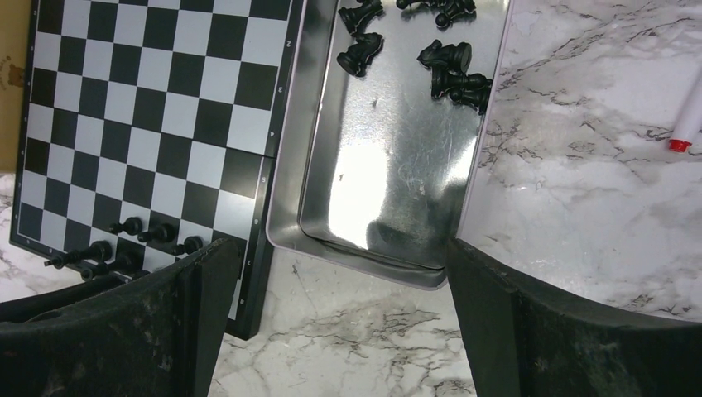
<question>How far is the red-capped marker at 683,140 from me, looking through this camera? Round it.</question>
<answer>19 cm or so.</answer>
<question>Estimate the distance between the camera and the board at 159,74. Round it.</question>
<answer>The depth is 28 cm.</answer>
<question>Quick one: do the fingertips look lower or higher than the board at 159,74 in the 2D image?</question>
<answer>In the 2D image, the fingertips appear lower than the board at 159,74.</answer>
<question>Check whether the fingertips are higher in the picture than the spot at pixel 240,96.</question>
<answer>No.</answer>
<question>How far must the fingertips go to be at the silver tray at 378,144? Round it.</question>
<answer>12 cm in a straight line.</answer>
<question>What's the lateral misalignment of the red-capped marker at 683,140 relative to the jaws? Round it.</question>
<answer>That's 18 cm right.</answer>
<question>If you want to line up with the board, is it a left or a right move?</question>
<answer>Left.</answer>
